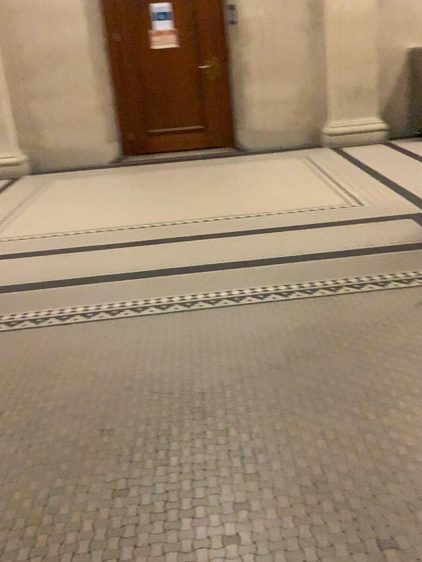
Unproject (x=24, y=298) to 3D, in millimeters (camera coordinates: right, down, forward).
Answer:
(-1019, 95, 3386)

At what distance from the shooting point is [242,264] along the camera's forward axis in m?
3.56

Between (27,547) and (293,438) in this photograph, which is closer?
(27,547)

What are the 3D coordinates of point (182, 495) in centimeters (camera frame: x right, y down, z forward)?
(-8, 62, 180)

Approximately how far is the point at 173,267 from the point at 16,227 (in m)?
1.71

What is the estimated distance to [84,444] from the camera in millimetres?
2088

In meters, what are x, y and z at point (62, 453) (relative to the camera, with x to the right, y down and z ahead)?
(-0.49, 0.57, 2.06)

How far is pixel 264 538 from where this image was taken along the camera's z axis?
163cm

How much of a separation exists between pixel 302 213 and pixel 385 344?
79.2 inches

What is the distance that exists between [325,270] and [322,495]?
69.8 inches

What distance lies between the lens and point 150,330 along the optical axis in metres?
2.87

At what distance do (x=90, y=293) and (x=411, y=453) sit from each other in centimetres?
202

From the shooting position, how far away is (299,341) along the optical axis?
2.62m

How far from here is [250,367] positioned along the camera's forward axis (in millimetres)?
2457

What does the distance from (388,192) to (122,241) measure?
209 cm

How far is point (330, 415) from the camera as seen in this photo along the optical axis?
2.10 meters

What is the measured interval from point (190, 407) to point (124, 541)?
0.63m

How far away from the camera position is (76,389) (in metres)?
2.43

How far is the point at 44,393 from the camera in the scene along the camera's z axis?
95.7 inches
